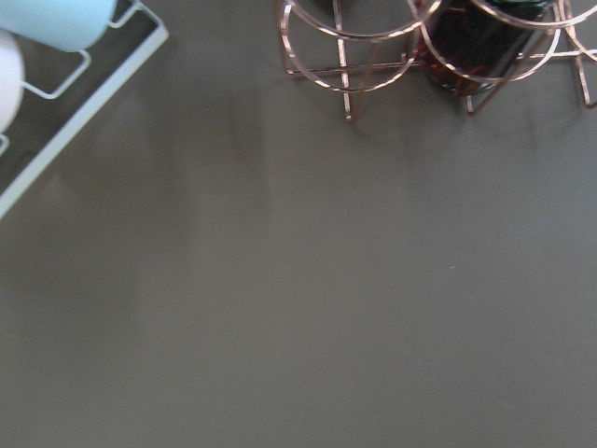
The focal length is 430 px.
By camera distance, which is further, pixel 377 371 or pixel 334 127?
pixel 334 127

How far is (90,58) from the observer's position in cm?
33.6

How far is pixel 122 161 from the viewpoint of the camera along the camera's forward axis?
0.328 m

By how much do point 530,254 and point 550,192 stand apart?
0.049 meters

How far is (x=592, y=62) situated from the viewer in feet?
1.083

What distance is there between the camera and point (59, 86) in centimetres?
33.4

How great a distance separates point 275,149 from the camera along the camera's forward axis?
327mm

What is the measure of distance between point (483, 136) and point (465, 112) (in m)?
0.023

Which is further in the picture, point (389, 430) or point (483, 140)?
point (483, 140)

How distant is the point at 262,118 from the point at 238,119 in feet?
0.061

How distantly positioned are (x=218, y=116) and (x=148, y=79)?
63 mm

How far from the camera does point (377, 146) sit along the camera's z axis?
0.325 m

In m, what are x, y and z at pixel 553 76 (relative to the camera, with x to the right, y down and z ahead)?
(0.194, -0.115, 0.329)

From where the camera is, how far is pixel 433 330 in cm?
30.6

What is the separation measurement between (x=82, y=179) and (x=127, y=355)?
135 millimetres

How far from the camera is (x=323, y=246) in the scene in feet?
1.037

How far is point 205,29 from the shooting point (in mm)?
340

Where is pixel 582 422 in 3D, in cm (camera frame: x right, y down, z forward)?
(19.4, 13.4, 29.5)

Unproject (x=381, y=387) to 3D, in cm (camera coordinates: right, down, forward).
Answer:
(5.8, 11.2, 30.2)

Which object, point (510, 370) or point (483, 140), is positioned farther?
point (483, 140)

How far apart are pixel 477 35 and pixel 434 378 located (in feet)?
0.729
